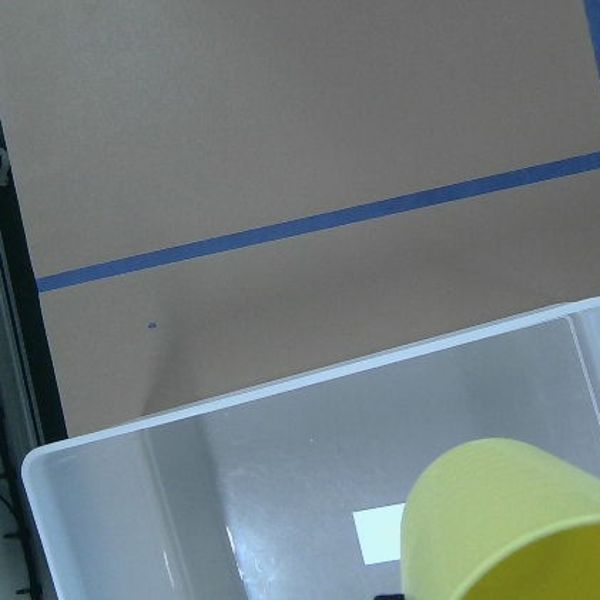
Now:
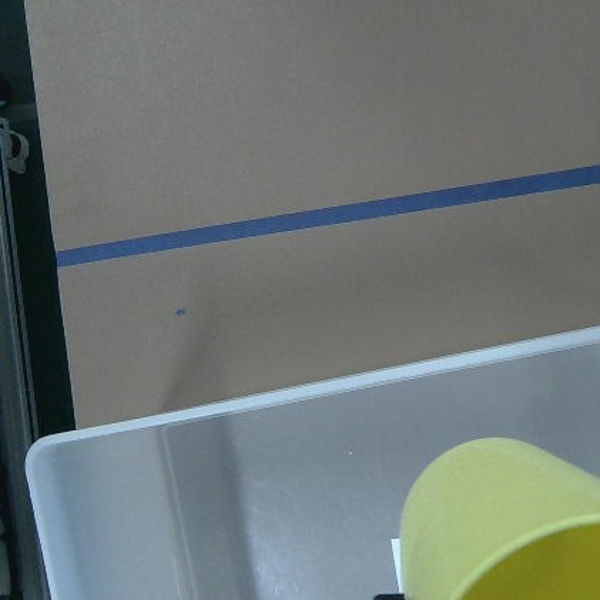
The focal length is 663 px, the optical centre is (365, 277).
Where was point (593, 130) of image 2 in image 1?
[505, 140]
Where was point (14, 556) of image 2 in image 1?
[31, 552]
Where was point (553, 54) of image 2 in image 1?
[466, 74]
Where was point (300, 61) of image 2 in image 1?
[241, 93]
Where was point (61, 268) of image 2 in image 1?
[42, 293]
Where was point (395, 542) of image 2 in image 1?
[357, 516]
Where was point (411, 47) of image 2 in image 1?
[339, 74]
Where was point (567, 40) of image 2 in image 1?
[477, 60]
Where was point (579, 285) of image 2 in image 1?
[501, 279]
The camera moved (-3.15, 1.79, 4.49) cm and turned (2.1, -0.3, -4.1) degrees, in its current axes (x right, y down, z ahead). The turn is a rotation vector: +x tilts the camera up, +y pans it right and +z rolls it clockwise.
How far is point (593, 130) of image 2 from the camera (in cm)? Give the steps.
Match in image 1: (505, 140)
Lens distortion: small
With the camera's turn undone = (505, 140) rotated by (-2.1, 0.3, 4.1) degrees = (516, 175)
Disparity in x = 516 − 593 = -77 px
Pixels from centre = 516 − 365 = 151 px
Depth = (focal length × move right − pixels from centre × move ahead) / disparity = (663 × (-3.15) − 151 × 4.49) / (-77) = (-2088.45 − 677.99) / (-77) = -2766.44 / (-77) = 35.9 cm
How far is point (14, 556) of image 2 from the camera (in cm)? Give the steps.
Match in image 1: (31, 552)
Lens distortion: small
With the camera's turn undone = (31, 552) rotated by (-2.1, 0.3, 4.1) degrees = (10, 555)
Disparity in x = 10 − 14 = -4 px, too small to triangulate
Depth by eye ≈ 121.3 cm
